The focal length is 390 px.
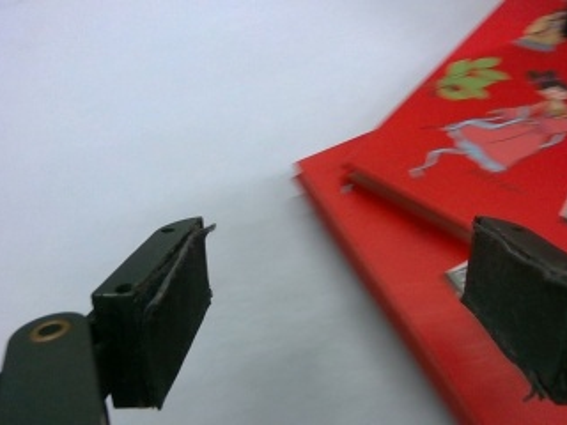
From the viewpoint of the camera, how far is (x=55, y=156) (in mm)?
207

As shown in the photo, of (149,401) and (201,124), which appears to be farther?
(201,124)

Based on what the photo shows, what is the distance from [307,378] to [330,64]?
181 mm

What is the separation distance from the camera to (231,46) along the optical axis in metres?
0.252

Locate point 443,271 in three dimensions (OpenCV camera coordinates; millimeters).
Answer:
(55, 20, 127)

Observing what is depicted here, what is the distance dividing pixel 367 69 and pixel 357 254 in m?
0.141

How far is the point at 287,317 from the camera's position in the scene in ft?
0.490

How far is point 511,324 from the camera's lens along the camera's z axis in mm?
74

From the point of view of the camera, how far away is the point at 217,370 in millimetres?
141

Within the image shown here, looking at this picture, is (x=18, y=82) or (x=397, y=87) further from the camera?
(x=18, y=82)

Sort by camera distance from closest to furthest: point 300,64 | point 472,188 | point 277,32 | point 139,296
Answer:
point 139,296 → point 472,188 → point 300,64 → point 277,32

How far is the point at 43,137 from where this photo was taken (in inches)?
8.47

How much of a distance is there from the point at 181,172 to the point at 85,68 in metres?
0.115

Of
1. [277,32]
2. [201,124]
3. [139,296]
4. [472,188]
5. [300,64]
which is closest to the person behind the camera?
[139,296]

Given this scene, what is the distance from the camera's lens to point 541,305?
6.6 cm

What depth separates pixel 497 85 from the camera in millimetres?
167

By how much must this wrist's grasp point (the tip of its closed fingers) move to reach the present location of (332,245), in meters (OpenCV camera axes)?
(0.004, 0.007, 0.053)

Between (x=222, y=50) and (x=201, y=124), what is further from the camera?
(x=222, y=50)

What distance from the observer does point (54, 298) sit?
6.37 inches

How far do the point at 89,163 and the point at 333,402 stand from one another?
0.536 ft

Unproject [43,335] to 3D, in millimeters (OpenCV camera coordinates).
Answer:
(-39, 20, 64)

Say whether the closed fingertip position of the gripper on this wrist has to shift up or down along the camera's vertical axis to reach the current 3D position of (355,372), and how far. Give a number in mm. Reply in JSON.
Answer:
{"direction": "down", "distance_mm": 50}

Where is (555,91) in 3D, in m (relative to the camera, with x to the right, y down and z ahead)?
(0.121, -0.054, 0.162)

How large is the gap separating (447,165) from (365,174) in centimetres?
3.1

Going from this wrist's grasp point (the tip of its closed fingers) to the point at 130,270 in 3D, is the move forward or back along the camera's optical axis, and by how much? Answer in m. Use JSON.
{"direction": "back", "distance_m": 0.042}

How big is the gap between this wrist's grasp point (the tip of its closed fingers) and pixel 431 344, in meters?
0.043

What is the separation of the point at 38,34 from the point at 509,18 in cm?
30.0
